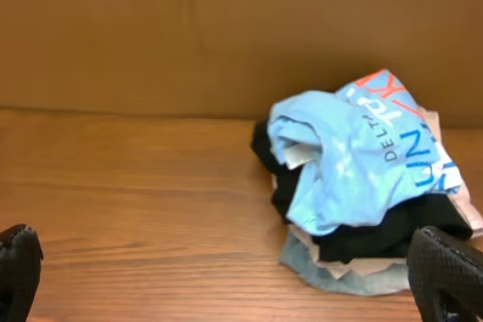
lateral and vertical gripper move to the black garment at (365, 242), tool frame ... 17.2 centimeters to the right, 28.4 centimeters down
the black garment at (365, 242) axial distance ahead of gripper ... 29.6 centimeters
